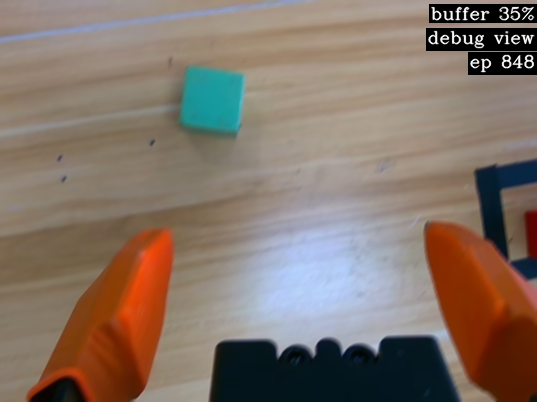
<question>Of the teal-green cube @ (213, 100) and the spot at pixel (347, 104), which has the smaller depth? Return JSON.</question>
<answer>{"estimate": "teal-green cube @ (213, 100)"}</answer>
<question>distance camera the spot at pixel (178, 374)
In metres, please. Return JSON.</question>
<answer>{"estimate_m": 0.335}</answer>
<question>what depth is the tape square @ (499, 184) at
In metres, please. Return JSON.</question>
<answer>{"estimate_m": 0.357}</answer>
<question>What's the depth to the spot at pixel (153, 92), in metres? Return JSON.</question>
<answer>{"estimate_m": 0.330}</answer>
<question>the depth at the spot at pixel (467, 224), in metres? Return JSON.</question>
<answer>{"estimate_m": 0.355}</answer>
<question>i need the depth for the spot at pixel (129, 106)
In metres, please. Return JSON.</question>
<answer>{"estimate_m": 0.328}</answer>
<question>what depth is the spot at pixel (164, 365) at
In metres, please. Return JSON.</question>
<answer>{"estimate_m": 0.334}</answer>
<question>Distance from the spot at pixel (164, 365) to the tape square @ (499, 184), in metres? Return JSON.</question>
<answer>{"estimate_m": 0.314}</answer>
